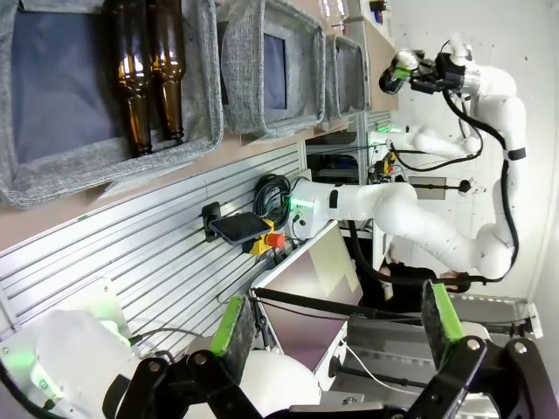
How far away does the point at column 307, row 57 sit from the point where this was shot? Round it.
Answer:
That's 0.64 m.
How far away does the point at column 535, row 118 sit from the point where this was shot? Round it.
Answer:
That's 2.32 m.
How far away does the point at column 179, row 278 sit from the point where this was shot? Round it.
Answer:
That's 0.64 m.
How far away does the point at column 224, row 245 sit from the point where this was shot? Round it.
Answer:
That's 0.77 m.
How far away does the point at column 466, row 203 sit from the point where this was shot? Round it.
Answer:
That's 3.05 m.
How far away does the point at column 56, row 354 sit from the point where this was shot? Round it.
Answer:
That's 0.33 m.
